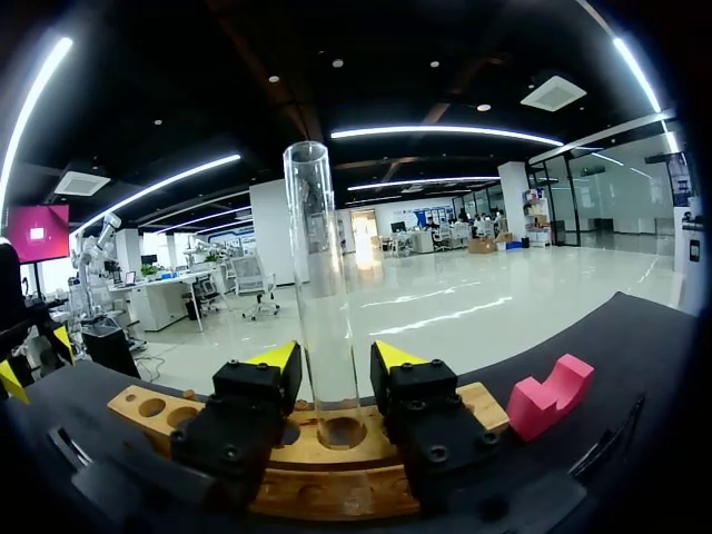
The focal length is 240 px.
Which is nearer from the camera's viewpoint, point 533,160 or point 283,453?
point 283,453

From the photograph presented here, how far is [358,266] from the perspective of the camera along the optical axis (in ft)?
18.05

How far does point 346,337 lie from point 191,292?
354.3 centimetres

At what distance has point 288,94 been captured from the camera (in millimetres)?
2215

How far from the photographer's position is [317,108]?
2.79 meters

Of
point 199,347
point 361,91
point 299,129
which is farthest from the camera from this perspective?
point 299,129

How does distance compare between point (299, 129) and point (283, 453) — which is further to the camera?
point (299, 129)

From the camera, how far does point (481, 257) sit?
4.72 meters

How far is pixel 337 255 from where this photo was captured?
9.7 cm

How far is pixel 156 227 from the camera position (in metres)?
5.01

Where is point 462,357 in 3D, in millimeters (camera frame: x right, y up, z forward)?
(908, -746, 1495)

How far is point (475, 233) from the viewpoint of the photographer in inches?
217.09

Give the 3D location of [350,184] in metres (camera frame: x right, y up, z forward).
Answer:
(0.216, 1.771, 5.377)

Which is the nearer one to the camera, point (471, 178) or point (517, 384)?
point (517, 384)

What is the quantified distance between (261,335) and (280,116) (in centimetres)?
278.3

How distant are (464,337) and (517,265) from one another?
9.459 ft

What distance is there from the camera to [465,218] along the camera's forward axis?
547.2 cm

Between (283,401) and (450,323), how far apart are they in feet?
7.87

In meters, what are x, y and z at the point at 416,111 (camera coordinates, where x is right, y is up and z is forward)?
(1.187, 2.339, 3.071)

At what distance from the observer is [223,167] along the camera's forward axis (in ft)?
13.08

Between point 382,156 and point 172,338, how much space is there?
5.04m

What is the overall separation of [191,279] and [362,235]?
12.965 ft

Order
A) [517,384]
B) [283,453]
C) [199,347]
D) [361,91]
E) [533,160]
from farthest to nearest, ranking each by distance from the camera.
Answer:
1. [533,160]
2. [361,91]
3. [199,347]
4. [517,384]
5. [283,453]
